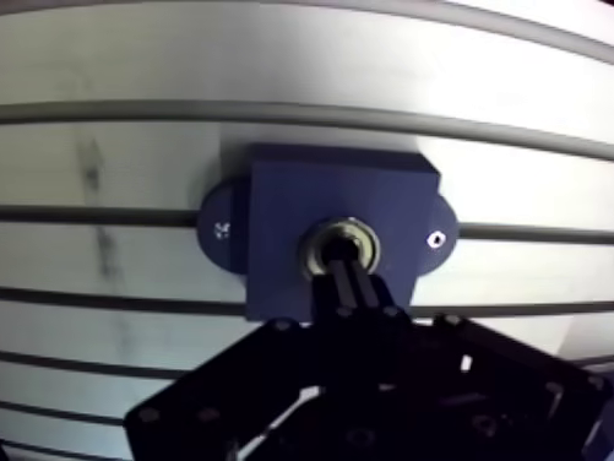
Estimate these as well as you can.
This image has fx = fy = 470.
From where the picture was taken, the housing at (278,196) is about 17.9 cm away.
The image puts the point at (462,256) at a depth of 23.0 cm.
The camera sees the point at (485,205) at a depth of 21.7 cm.
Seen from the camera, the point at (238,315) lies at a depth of 23.6 cm.
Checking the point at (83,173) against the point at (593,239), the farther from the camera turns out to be the point at (593,239).
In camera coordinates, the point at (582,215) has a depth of 22.5 cm.
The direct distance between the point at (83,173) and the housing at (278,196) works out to 8.9 cm.
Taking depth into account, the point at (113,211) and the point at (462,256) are 17.3 cm apart.
